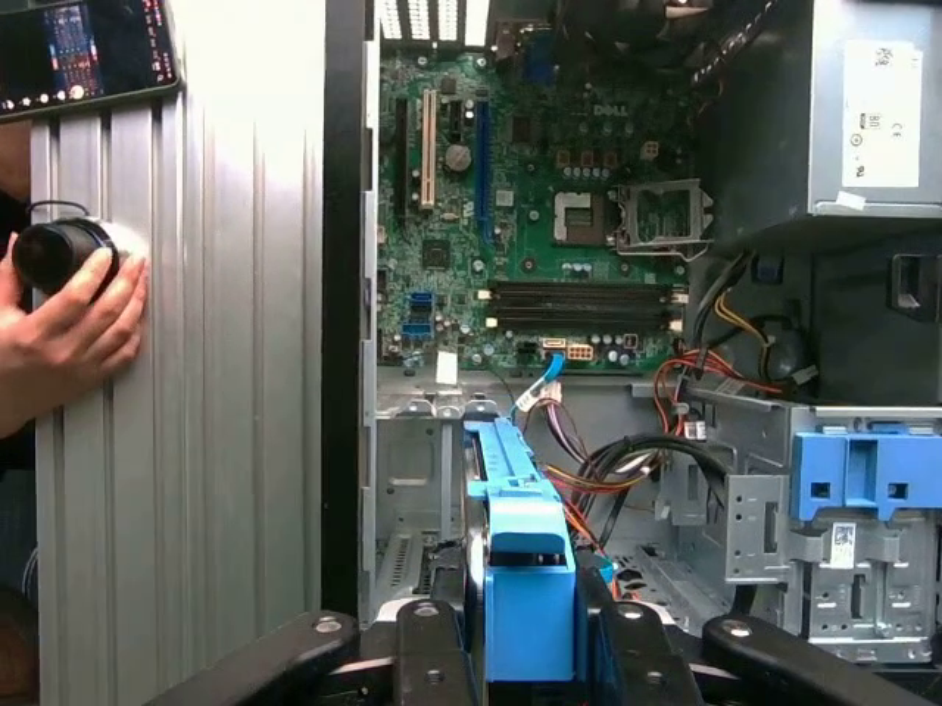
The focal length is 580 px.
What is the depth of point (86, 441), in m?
0.455
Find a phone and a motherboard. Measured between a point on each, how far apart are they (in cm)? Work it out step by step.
Phone: pixel (90, 52), depth ≈ 43.9 cm
Motherboard: pixel (545, 206), depth ≈ 44.9 cm
Difference in the image plane ≈ 36.6 cm
Depth difference = 44.9 − 43.9 = 1.0 cm
Straight-line distance = √(difference in the image plane² + depth difference²) = √(36.6² + 1.0²) = 36.6 cm
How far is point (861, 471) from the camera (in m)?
0.312
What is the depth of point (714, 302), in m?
0.444
